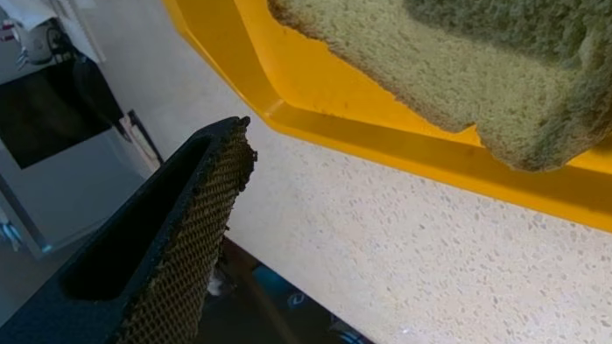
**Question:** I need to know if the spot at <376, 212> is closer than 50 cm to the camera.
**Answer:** Yes

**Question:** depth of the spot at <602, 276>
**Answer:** 18.0 cm

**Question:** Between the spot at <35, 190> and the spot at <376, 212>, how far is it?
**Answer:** 146.5 cm

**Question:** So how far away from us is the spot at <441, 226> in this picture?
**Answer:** 25.7 cm

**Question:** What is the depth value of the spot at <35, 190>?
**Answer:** 158.4 cm

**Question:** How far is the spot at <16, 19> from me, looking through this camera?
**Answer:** 80.1 cm

